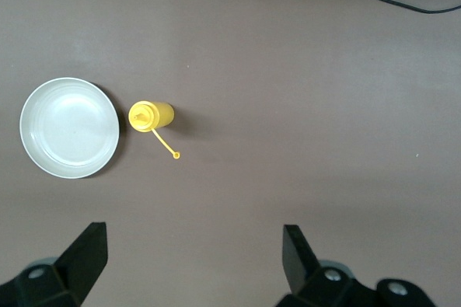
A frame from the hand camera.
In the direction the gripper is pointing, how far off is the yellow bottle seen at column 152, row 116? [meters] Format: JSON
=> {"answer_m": 0.291}
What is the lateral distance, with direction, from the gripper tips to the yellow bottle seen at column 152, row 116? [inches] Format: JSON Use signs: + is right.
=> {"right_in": -3.2}
